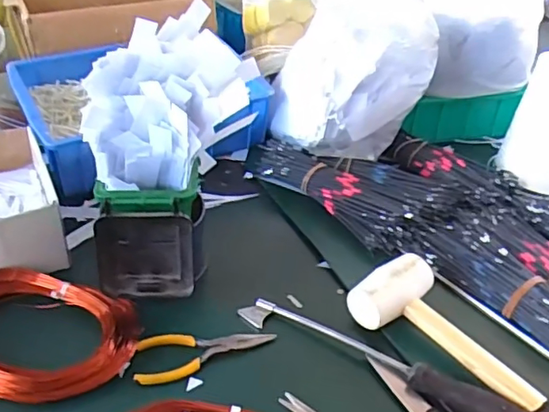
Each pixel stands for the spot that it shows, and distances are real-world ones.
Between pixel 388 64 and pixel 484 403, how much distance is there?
41.7 cm

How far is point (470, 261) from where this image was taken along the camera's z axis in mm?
578

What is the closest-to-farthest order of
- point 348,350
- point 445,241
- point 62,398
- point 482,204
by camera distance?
point 62,398 → point 348,350 → point 445,241 → point 482,204

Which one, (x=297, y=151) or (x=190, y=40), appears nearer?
(x=190, y=40)

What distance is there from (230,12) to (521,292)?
66.9 cm

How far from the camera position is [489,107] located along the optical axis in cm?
84.3

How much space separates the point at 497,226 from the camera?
2.030 ft

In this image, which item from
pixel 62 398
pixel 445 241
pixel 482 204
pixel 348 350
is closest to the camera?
pixel 62 398

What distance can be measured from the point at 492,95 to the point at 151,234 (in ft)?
1.841

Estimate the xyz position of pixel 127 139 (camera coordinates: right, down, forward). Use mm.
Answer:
(-122, -55, 465)

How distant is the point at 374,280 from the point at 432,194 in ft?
0.674

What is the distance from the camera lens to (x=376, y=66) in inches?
27.43

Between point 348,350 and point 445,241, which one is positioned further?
point 445,241

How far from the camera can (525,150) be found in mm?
738

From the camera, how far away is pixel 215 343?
500 mm

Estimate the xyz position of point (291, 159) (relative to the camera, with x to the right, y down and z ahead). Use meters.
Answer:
(0.021, -0.058, 0.698)

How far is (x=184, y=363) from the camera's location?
1.583ft

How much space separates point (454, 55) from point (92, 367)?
22.66 inches

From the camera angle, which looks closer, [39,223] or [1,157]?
[39,223]

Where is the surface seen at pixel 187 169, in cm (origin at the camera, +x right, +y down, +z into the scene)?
(-7.5, -3.1, 48.2)

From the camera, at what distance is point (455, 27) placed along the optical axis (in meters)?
0.714

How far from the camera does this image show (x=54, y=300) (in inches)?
20.96

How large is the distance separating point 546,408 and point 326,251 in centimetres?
25.4
